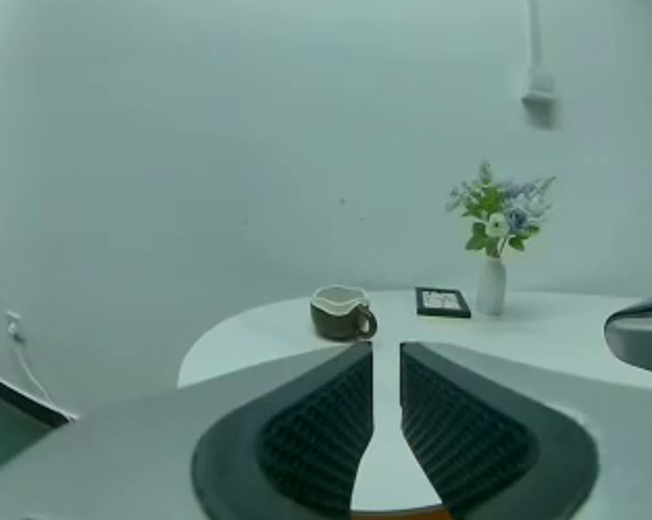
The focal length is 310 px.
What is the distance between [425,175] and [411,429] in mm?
728

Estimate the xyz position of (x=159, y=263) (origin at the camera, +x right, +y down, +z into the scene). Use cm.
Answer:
(-47.2, 2.1, 87.9)

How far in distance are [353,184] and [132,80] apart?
0.73 meters

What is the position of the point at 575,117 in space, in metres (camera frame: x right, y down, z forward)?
(0.714, -0.386, 0.667)

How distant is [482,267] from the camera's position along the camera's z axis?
24.93 inches

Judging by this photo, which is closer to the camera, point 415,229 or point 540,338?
point 540,338

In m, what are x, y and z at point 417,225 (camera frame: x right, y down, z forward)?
(0.231, -0.083, 0.774)

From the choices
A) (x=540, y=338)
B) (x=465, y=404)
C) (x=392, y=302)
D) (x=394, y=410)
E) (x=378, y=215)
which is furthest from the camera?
(x=378, y=215)

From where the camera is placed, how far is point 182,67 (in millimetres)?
763

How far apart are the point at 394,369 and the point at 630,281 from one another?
907 mm

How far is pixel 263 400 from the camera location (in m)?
0.08

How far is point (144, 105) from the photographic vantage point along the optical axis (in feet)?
2.61

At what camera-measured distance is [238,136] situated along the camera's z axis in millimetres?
781

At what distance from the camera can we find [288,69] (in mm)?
731

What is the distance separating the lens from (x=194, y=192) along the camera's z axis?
32.45 inches

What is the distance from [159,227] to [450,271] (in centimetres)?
80.1

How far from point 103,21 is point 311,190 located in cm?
91.7

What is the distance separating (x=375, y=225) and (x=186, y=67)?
689 mm

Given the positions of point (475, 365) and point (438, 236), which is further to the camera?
point (438, 236)

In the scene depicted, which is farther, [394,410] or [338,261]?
[338,261]

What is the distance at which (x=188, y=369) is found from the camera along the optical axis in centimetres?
40.8

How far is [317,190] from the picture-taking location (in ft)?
2.57

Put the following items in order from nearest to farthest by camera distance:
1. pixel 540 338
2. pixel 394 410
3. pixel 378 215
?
pixel 394 410, pixel 540 338, pixel 378 215
